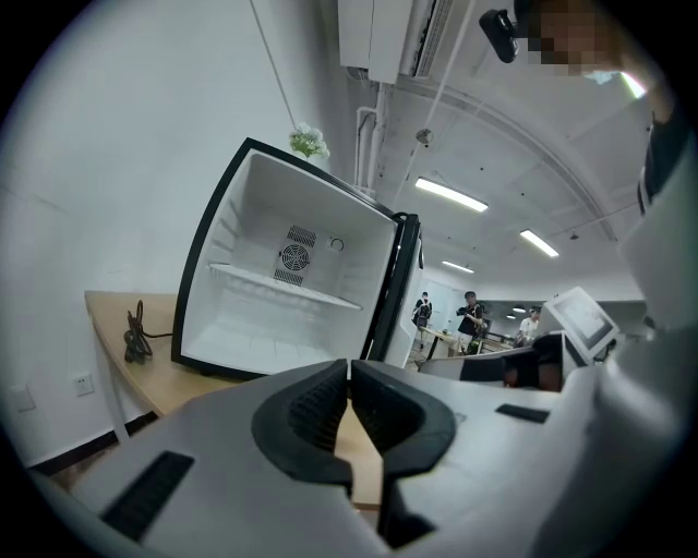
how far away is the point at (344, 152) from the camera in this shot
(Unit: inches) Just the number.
102.0
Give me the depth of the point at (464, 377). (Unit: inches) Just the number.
4.5
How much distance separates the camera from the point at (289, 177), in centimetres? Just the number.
31.5
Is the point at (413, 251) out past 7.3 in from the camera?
Yes.
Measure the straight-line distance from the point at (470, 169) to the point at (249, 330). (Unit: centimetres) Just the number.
419.1
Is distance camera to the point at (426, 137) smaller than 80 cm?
No.
